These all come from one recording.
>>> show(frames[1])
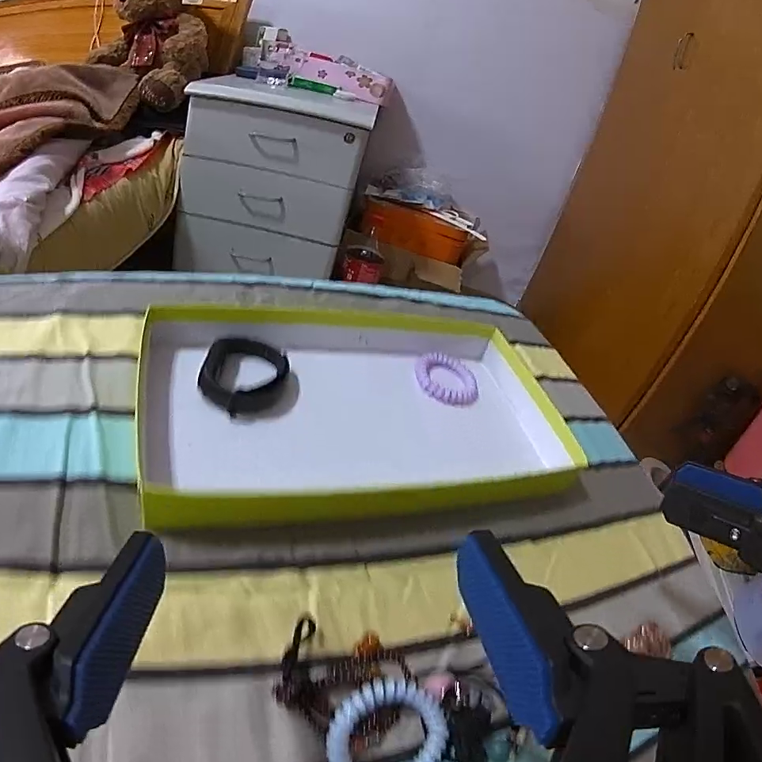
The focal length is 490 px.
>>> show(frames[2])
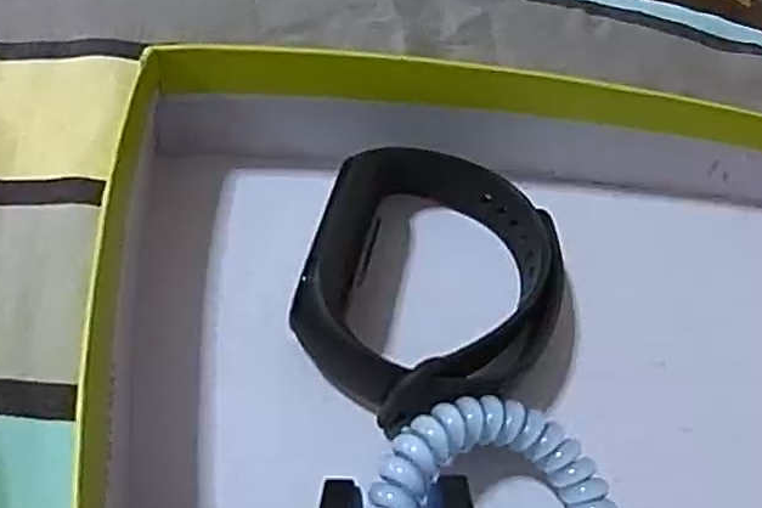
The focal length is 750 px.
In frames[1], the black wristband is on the left.
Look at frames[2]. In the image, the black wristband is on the right.
